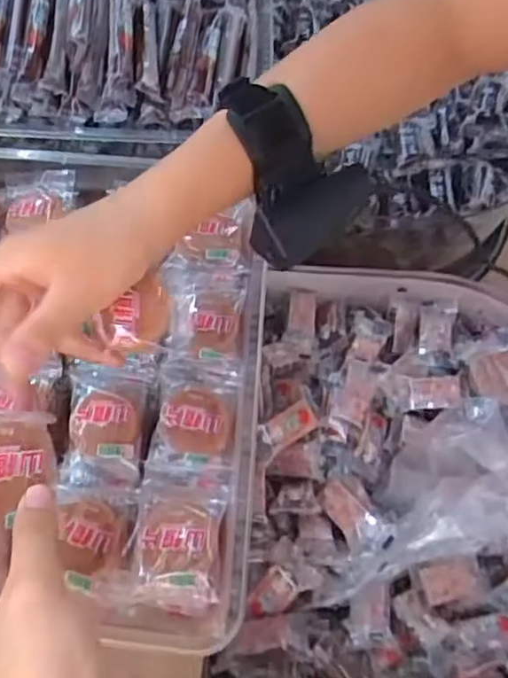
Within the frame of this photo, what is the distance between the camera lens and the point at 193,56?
484 mm

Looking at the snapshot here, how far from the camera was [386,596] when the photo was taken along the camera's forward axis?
468 mm

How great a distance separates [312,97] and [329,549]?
30.9cm

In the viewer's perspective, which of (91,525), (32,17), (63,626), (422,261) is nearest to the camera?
(63,626)

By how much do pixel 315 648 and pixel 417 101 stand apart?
341mm

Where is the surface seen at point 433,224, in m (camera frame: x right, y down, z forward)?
(0.158, -0.106, 0.594)

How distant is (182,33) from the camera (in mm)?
485

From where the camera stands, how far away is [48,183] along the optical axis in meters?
0.45

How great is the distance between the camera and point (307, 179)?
343mm

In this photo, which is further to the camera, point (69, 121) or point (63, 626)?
point (69, 121)

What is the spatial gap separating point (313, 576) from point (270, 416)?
0.11 metres

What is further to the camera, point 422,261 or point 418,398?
point 422,261

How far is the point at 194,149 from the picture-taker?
1.058 ft

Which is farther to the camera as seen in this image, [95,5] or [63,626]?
[95,5]

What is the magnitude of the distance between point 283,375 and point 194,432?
148 millimetres

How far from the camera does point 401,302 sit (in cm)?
56.6

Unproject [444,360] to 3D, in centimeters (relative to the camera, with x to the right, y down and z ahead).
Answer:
(14.8, 1.3, 53.7)

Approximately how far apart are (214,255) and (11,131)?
0.622 feet

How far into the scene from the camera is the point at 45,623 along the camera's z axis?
24.2 centimetres

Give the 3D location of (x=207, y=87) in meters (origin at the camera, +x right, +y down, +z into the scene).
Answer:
(-0.035, -0.190, 0.465)

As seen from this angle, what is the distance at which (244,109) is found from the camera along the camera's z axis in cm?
32.3

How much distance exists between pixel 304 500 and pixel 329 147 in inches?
9.93

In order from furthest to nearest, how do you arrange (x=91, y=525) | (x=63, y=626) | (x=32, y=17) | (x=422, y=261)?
1. (x=422, y=261)
2. (x=32, y=17)
3. (x=91, y=525)
4. (x=63, y=626)
